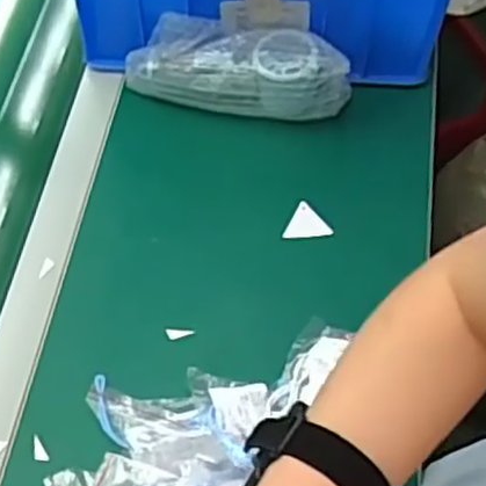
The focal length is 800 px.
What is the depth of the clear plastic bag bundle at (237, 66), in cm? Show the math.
Endpoints: (127, 56), (350, 82)
Physical size ≈ 20.6 cm
Apparent size = √((350 - 127)² + (82 - 56)²) = 225 px
Distance from the camera = focal length · physical size / apparent size = 800 · 20.6 / 225 = 73.2 cm
